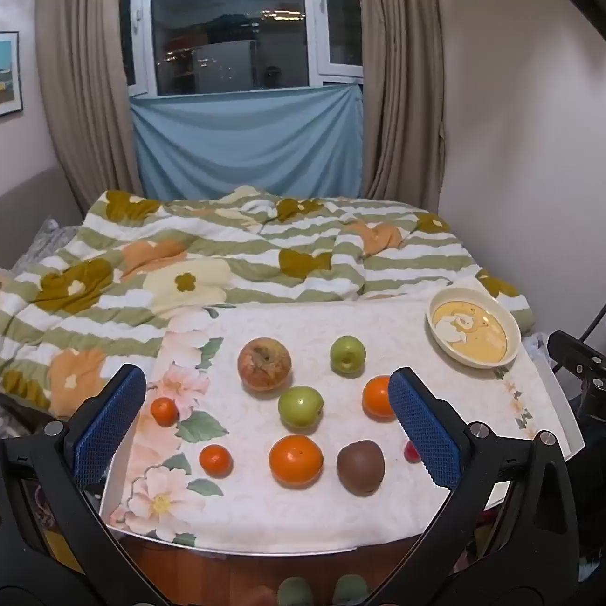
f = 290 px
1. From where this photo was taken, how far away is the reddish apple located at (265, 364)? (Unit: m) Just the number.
0.353
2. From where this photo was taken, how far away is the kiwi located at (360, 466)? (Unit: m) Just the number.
0.247
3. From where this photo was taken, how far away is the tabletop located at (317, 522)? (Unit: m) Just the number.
0.228
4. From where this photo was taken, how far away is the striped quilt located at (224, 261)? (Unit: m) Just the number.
0.906
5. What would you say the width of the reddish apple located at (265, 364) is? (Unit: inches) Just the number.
2.8
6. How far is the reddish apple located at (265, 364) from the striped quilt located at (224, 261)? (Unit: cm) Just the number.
59.6
